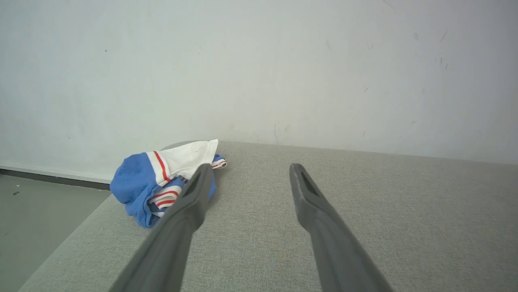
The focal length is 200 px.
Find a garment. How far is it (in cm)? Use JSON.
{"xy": [151, 171], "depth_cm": 29.6}
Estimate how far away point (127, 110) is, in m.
0.680
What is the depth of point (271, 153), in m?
0.452
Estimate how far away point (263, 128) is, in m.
0.641
